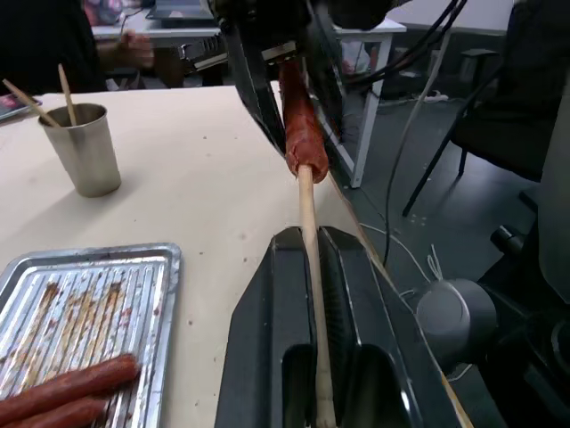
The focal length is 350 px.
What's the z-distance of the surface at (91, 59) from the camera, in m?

0.954 meters.

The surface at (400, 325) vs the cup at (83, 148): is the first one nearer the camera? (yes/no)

Yes.

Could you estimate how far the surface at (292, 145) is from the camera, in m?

0.126 meters.

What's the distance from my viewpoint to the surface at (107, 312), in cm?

25.9 centimeters.

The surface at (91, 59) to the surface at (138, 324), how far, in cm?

96.5 centimeters.

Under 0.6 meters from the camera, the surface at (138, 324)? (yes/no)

Yes.

